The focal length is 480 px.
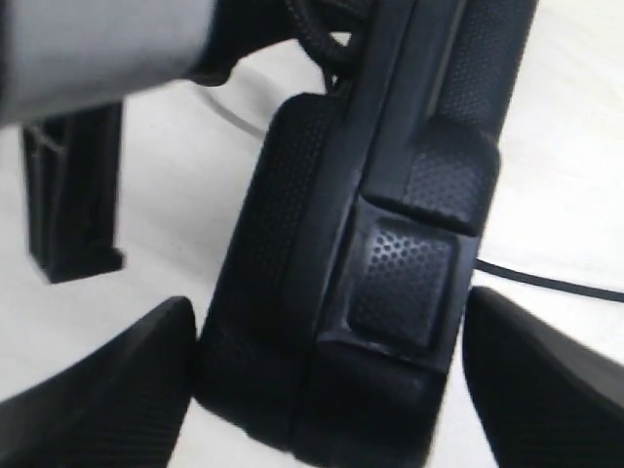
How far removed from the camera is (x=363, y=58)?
4.19 inches

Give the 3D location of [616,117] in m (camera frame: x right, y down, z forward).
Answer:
(0.224, -0.072, 0.355)

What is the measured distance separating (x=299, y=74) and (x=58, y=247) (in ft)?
0.801

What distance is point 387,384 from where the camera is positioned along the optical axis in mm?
94

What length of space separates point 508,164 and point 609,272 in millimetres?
104

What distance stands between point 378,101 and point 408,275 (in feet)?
0.123

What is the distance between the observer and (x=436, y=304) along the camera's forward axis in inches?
3.78

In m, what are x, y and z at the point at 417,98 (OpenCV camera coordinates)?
(0.023, -0.025, 0.102)

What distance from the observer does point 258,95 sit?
334 millimetres

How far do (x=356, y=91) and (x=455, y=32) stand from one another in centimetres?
2.5

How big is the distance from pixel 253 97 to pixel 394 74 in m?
0.243

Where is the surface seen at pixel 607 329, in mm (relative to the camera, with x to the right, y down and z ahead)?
(206, 79, 337)

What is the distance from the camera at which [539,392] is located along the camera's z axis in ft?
0.293

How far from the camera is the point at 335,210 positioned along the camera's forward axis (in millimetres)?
99

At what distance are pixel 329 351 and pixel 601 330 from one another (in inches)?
12.41

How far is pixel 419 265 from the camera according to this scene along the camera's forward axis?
97 mm

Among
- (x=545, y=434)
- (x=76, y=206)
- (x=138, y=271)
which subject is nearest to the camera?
(x=545, y=434)

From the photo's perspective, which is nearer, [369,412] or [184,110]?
[369,412]

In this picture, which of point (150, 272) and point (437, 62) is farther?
point (150, 272)

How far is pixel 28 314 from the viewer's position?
1.010ft

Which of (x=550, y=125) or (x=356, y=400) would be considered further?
(x=550, y=125)

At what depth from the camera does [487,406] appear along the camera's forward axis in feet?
0.363

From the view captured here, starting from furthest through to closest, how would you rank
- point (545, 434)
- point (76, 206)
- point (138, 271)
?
point (138, 271)
point (76, 206)
point (545, 434)
